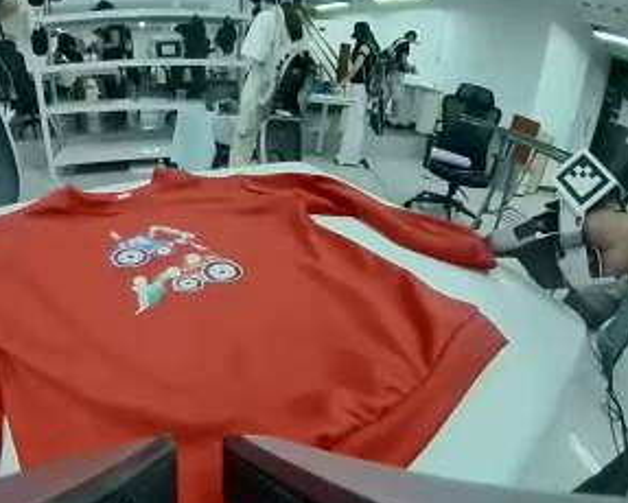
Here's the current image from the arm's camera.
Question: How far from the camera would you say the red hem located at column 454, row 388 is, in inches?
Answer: 9.4 in

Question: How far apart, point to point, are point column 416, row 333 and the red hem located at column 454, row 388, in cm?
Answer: 5.9 cm

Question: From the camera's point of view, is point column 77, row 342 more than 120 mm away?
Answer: yes

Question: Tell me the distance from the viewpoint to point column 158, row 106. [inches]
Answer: 101.0 in

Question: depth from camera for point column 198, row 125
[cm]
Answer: 215.2 cm

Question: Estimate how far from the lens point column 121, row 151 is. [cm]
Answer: 272.4 cm

